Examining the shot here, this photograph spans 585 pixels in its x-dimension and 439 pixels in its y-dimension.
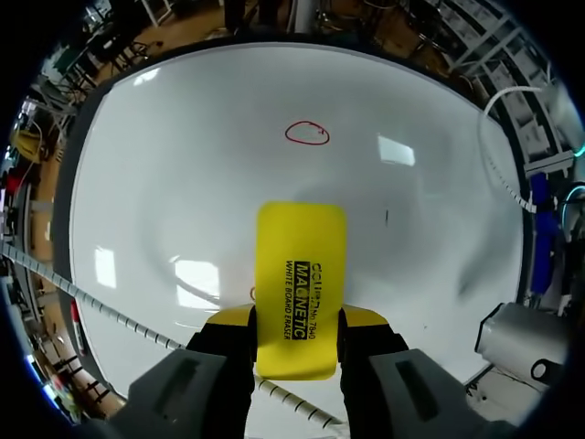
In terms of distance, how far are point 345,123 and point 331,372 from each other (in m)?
0.211

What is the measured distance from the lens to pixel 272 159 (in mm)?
167

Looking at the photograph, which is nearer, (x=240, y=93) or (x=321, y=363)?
(x=321, y=363)

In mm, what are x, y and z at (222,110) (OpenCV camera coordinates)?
(-79, -120, 167)

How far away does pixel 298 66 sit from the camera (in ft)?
0.581

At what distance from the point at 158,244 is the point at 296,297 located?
0.151m

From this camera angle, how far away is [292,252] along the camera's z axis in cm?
9.3

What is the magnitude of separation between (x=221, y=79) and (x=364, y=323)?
0.876ft

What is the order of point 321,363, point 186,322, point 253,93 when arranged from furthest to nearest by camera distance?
point 253,93
point 186,322
point 321,363

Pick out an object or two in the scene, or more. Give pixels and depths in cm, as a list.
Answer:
- eraser (301, 284): 9.1 cm

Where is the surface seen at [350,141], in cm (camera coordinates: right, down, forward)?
(5.3, -8.2, 17.3)

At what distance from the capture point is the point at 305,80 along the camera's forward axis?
176 mm

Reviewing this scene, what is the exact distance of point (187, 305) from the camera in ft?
0.498

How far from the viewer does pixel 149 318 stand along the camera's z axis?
14.6 cm

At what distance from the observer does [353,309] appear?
9.0cm

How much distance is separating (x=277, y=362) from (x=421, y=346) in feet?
0.660

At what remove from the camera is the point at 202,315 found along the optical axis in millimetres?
152

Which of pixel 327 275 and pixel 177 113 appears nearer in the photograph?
pixel 327 275
